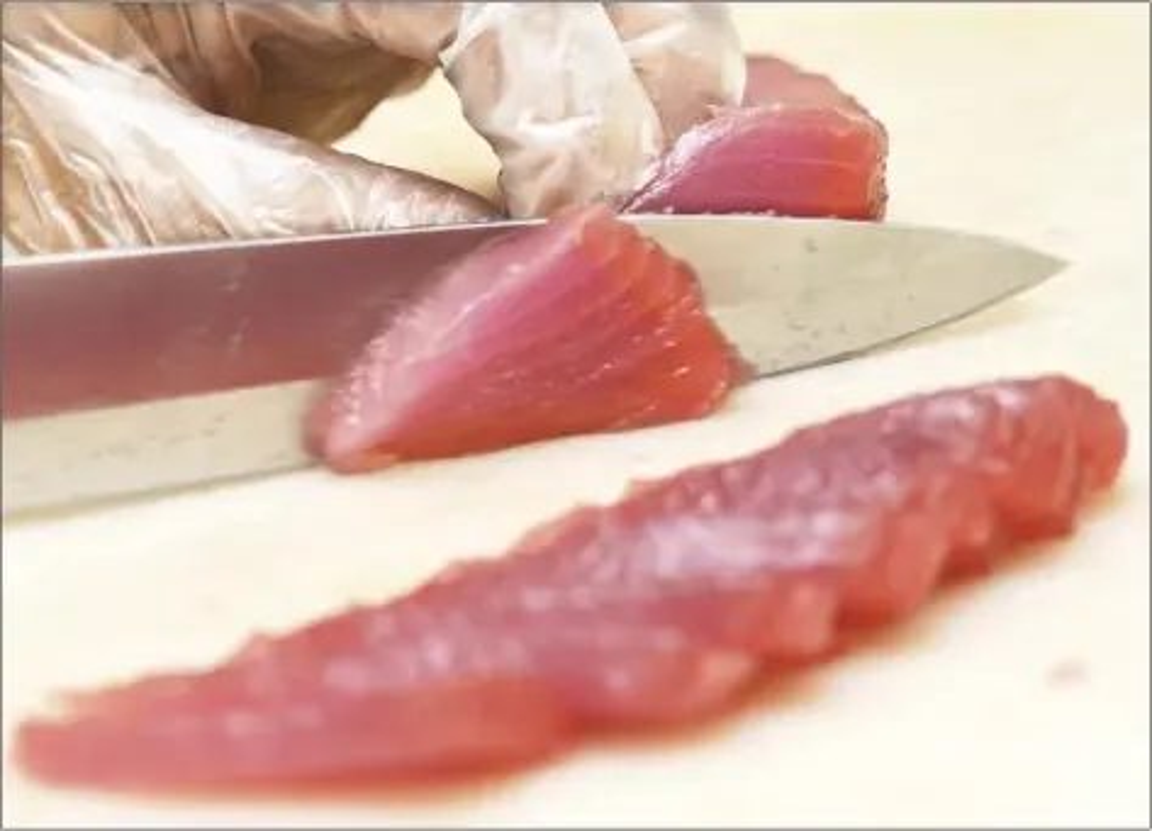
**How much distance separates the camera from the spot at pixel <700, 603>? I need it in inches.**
Approximately 15.8 in.

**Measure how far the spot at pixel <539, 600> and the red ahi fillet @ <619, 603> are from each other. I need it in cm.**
Approximately 1.1 cm.

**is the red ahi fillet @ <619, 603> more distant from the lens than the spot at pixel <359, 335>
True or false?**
False.

